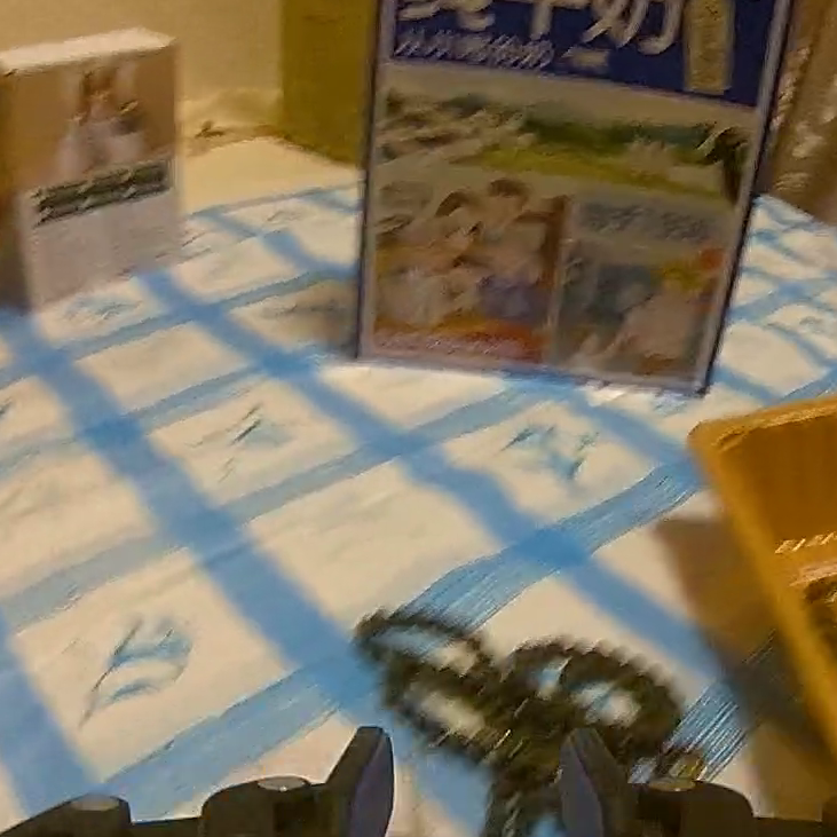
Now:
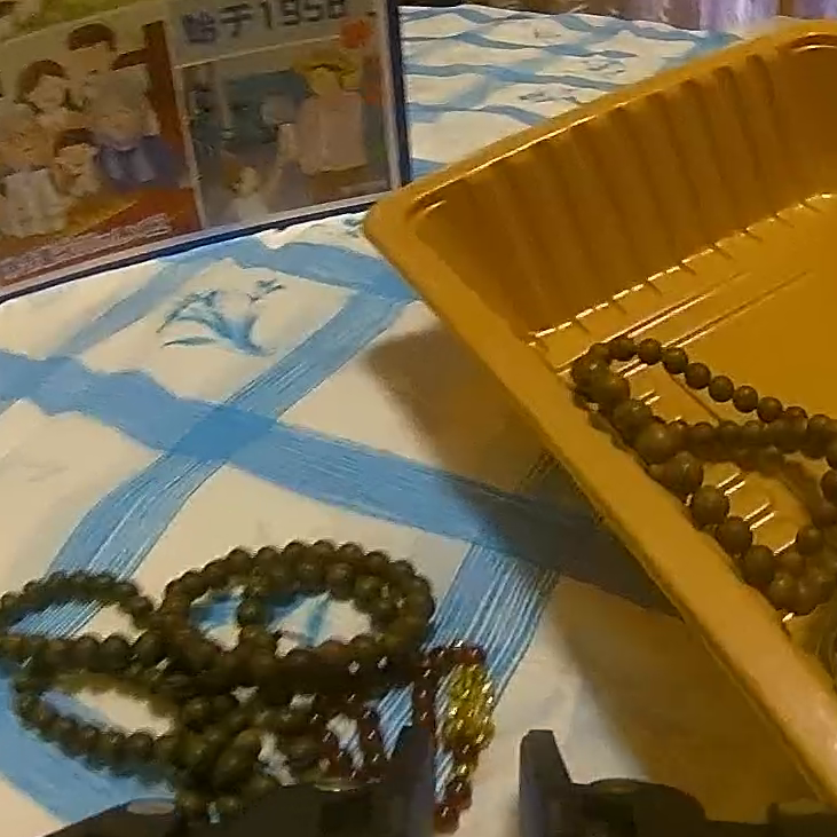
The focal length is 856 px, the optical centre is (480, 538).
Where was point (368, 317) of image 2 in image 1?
[664, 492]
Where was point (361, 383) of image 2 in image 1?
[653, 544]
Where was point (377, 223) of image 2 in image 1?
[696, 440]
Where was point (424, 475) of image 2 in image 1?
[689, 628]
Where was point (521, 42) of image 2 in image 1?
[809, 257]
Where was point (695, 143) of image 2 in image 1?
out of view
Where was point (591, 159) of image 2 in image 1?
out of view
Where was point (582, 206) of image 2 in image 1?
out of view
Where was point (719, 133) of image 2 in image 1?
out of view
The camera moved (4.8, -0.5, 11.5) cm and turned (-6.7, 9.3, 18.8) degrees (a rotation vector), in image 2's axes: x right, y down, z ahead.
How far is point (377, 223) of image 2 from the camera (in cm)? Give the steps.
In image 1: (696, 440)
Lens distortion: too large to triangulate
Depth ≈ 25.8 cm
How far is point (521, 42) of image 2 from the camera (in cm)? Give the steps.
In image 1: (809, 257)
Lens distortion: too large to triangulate
Depth ≈ 69.0 cm
